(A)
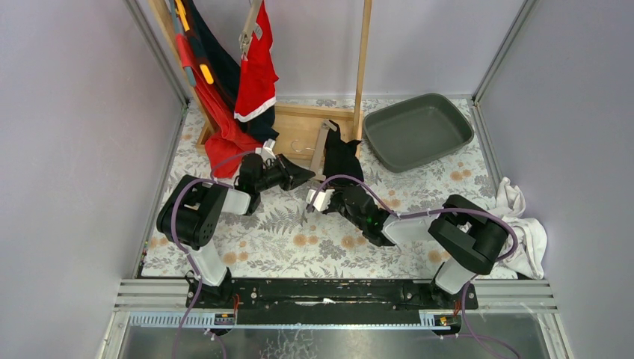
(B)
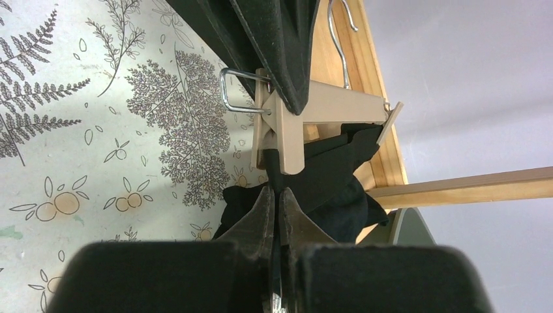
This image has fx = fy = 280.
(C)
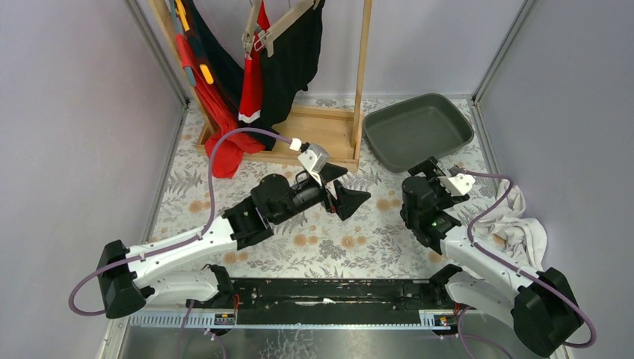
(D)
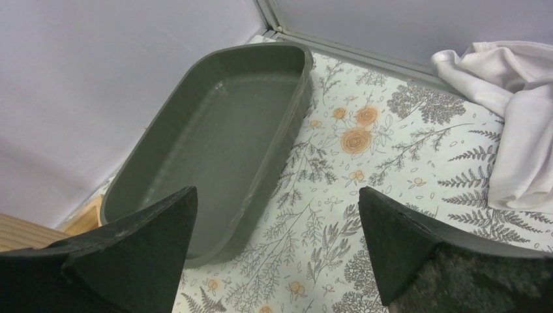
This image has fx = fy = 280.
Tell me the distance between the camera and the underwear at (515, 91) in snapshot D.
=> 317 mm
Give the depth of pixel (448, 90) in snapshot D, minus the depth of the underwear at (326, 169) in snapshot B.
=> 156 mm
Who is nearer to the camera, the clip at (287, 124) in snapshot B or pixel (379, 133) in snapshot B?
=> The clip at (287, 124) in snapshot B
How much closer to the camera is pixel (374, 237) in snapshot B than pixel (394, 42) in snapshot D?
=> 85 mm
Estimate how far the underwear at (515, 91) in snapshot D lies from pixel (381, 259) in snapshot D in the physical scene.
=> 324 mm
